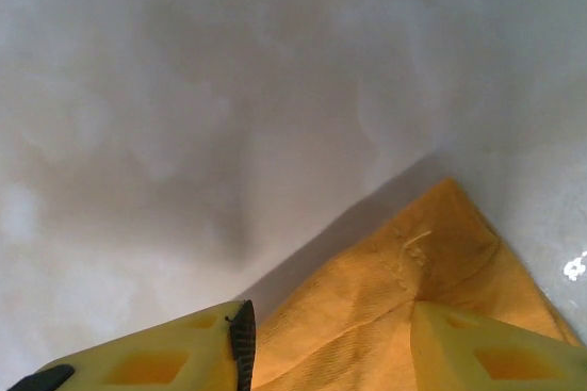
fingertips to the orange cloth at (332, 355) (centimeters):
1.2
